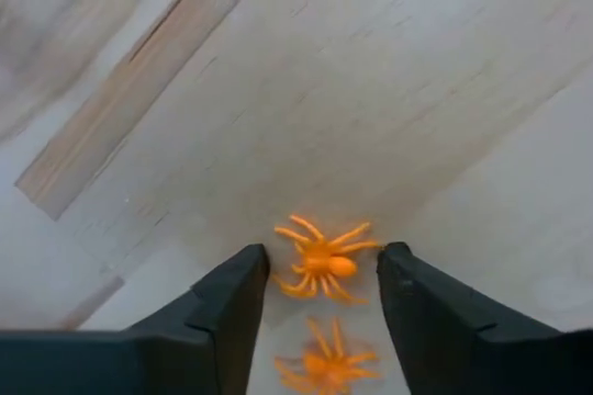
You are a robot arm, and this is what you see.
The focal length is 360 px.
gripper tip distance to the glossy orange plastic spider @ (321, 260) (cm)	1.1
